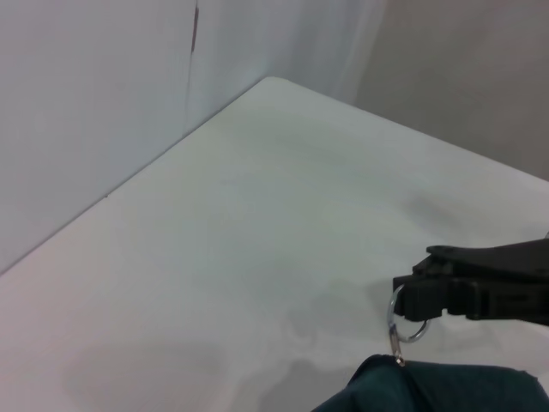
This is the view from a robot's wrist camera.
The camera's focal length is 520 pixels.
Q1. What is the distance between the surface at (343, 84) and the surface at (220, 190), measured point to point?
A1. approximately 84.0cm

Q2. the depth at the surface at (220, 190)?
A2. approximately 53.2cm

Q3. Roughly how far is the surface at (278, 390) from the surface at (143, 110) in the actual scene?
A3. approximately 26.9cm

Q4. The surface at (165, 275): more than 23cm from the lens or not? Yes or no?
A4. yes

